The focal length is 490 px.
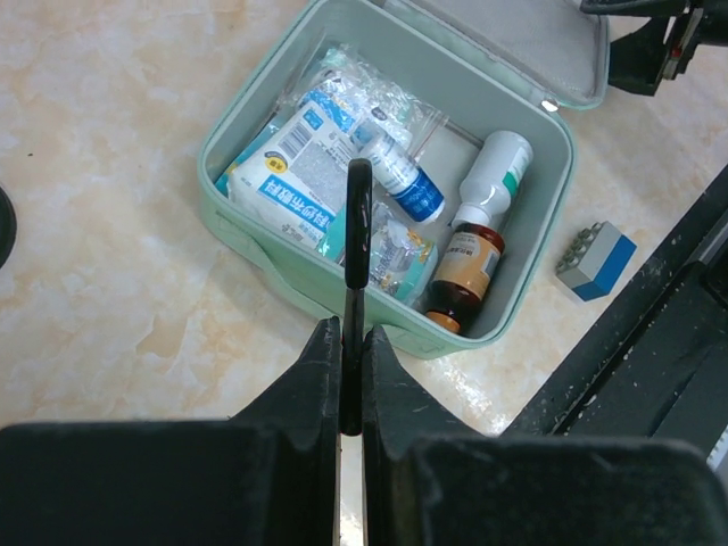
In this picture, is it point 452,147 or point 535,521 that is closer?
point 535,521

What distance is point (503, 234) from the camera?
1.408 ft

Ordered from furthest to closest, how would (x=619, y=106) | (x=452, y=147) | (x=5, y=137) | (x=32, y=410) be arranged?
(x=619, y=106)
(x=452, y=147)
(x=5, y=137)
(x=32, y=410)

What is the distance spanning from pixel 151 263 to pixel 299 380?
1.072 ft

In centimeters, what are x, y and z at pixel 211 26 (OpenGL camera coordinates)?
(-14.3, 23.0, -45.2)

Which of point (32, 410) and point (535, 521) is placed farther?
point (32, 410)

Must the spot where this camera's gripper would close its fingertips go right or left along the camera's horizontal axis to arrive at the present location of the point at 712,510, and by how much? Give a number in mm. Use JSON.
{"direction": "right", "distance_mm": 26}

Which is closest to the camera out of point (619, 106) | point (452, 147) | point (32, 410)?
point (32, 410)

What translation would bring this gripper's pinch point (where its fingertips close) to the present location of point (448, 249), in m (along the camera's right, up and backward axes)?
(0.074, 0.039, -0.262)

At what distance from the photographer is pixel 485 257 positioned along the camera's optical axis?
1.310 feet

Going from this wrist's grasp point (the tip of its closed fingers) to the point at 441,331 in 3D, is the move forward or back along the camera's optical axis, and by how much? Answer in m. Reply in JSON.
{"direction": "forward", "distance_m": 0.184}

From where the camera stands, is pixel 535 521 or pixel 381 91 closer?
pixel 535 521

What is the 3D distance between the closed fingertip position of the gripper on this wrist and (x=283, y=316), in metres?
0.257

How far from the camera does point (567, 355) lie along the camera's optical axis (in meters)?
0.455

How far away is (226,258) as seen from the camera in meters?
0.399

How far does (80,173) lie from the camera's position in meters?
0.387

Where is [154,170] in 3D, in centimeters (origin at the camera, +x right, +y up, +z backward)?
(-17.5, 8.6, -40.3)

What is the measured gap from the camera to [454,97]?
44.4 centimetres

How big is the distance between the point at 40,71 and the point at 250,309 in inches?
10.58

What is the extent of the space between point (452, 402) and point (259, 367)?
0.162 meters

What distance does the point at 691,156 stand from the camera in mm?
562

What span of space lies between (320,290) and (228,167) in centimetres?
11.7

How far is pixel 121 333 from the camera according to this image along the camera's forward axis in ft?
1.193

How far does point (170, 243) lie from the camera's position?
0.390 metres

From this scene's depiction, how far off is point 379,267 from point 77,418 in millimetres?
249

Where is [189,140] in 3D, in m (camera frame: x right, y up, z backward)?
(-0.150, 0.114, -0.418)

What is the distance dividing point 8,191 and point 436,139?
0.368 m
